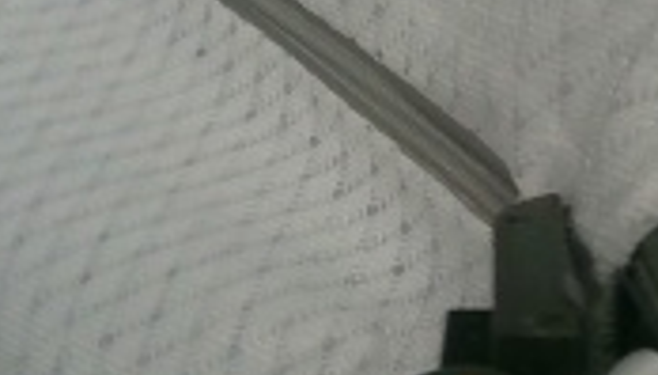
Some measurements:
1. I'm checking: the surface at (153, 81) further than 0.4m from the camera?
Nope.
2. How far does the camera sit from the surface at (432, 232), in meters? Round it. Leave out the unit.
0.14
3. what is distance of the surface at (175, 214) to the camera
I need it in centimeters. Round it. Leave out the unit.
15
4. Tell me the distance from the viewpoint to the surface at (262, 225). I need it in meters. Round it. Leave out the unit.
0.15
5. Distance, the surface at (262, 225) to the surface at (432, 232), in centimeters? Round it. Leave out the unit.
3
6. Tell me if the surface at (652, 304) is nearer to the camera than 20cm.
Yep.
